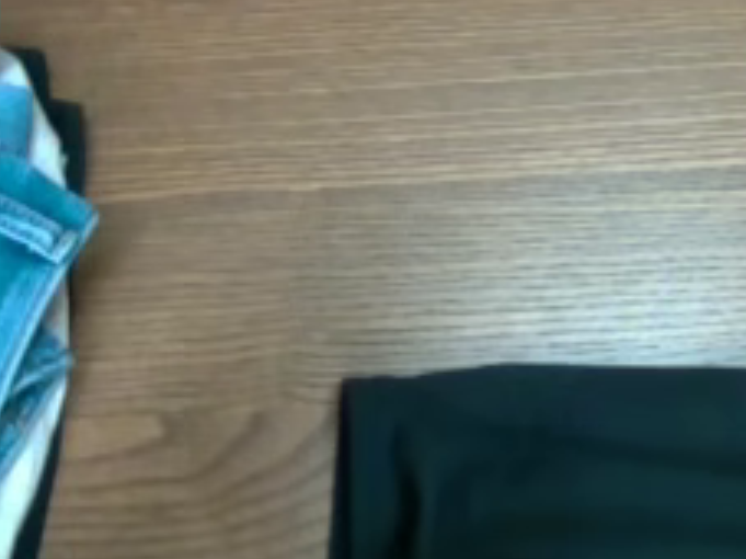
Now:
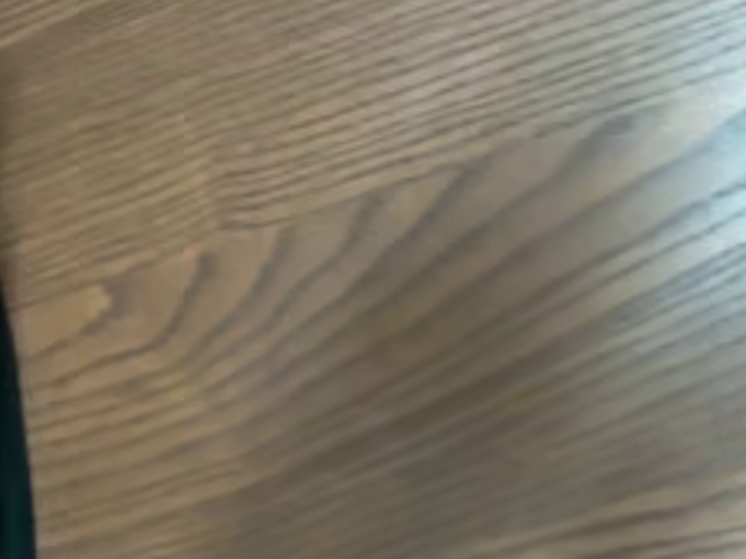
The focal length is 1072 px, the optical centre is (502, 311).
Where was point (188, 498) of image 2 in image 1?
out of view
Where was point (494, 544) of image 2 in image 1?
out of view
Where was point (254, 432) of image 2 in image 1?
out of view
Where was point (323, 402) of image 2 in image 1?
out of view
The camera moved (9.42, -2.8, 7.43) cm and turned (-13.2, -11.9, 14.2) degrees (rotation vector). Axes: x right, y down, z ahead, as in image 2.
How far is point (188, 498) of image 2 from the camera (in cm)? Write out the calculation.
Match in image 1: out of view, so can't triangulate
Depth ≈ 37.2 cm
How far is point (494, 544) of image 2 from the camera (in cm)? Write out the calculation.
Match in image 1: out of view, so can't triangulate
Depth ≈ 35.6 cm
